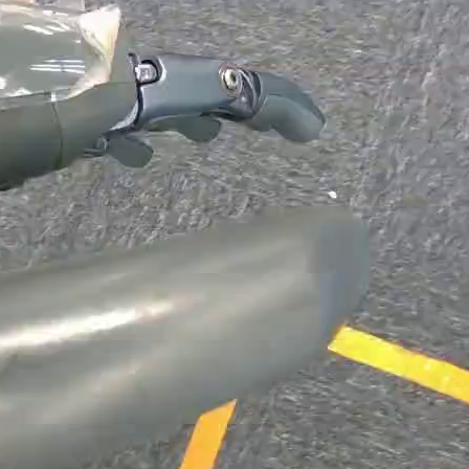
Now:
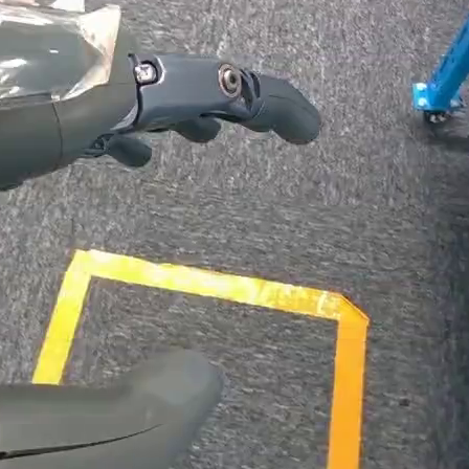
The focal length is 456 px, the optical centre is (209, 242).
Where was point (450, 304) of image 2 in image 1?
out of view
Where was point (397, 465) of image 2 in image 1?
out of view
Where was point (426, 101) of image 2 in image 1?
out of view
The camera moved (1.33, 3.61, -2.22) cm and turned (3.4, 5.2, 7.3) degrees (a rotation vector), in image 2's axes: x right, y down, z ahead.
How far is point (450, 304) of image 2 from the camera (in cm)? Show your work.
In image 1: out of view, so can't triangulate
Depth ≈ 66.9 cm
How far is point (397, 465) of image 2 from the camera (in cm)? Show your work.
In image 1: out of view, so can't triangulate
Depth ≈ 59.0 cm
